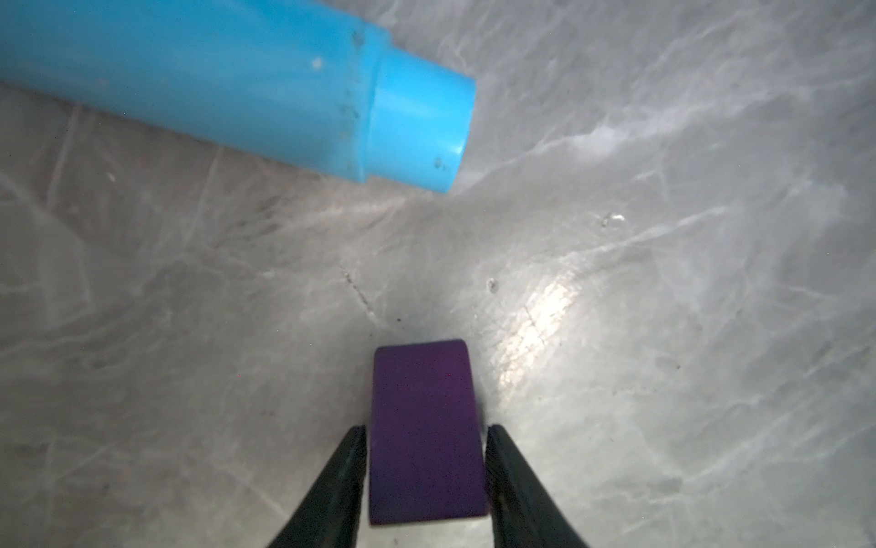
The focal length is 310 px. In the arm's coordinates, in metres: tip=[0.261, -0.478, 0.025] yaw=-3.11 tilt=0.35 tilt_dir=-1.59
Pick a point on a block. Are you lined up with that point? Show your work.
Block: pixel (427, 476)
Where the gripper would land: (424, 446)
Offset right in the picture ≈ 0.000 m
Offset up in the picture ≈ 0.001 m
Picture right, in the arm's axes = (cos(yaw), sin(yaw)) = (cos(-3.11), sin(-3.11)) = (-1.000, -0.032)
Picture up, in the arm's axes = (-sin(yaw), cos(yaw)) = (0.032, -1.000)
Move = offset right × picture right + offset up × picture up = 0.000 × (-1.000, -0.032) + 0.001 × (0.032, -1.000) = (0.000, -0.001) m
New position = tip + move = (0.261, -0.478) + (0.000, -0.001) = (0.261, -0.479) m
Distance to move = √(0.000² + (-0.001)²) = 0.001 m
Lined up (within 0.02 m)? 0.001 < 0.02, so yes
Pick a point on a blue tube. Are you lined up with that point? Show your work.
Blue tube: pixel (223, 48)
Where the gripper would land: (424, 446)
Offset right in the picture ≈ -0.036 m
Offset up in the picture ≈ 0.092 m
Picture right, in the arm's axes = (cos(yaw), sin(yaw)) = (cos(-3.11), sin(-3.11)) = (-1.000, -0.032)
Picture up, in the arm's axes = (-sin(yaw), cos(yaw)) = (0.032, -1.000)
Move = offset right × picture right + offset up × picture up = -0.036 × (-1.000, -0.032) + 0.092 × (0.032, -1.000) = (0.039, -0.091) m
New position = tip + move = (0.261, -0.478) + (0.039, -0.091) = (0.300, -0.569) m
Distance to move = √(0.039² + (-0.091)²) = 0.099 m
Lined up (within 0.02 m)? 0.099 ≥ 0.02, so no
